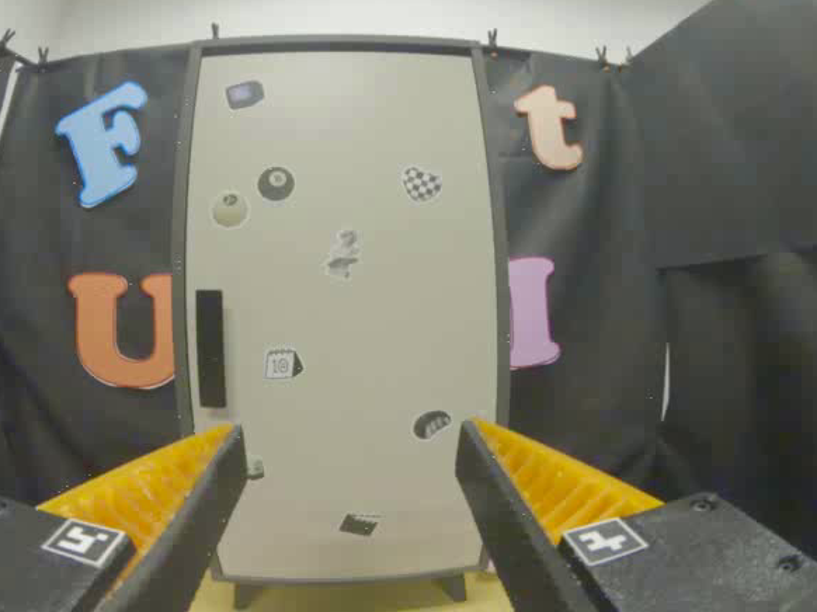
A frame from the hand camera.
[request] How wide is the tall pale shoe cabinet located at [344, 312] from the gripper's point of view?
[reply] 348 millimeters.
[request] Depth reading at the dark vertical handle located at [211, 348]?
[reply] 468 millimeters.
